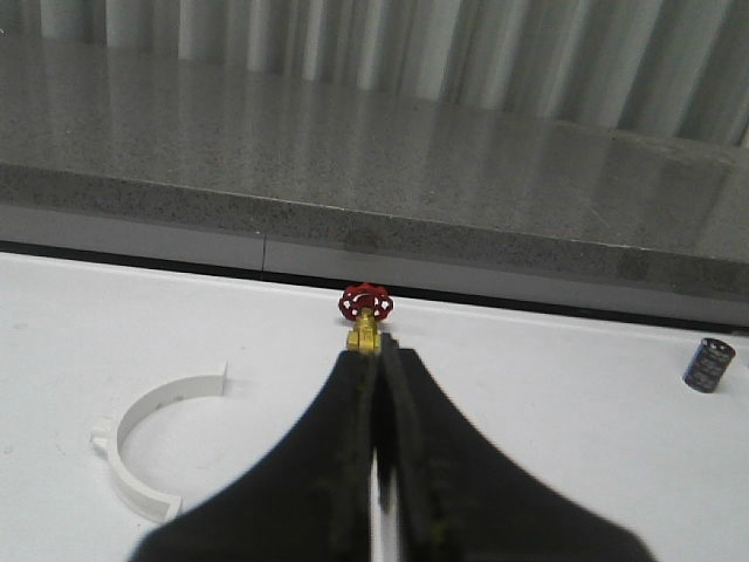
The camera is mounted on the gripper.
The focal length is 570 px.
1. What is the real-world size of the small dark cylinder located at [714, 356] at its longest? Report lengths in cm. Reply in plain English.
Measured end to end, the small dark cylinder located at [714, 356] is approximately 5.2 cm.
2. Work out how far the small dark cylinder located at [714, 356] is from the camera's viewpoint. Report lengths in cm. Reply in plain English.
The small dark cylinder located at [714, 356] appears at a camera distance of 53.7 cm.
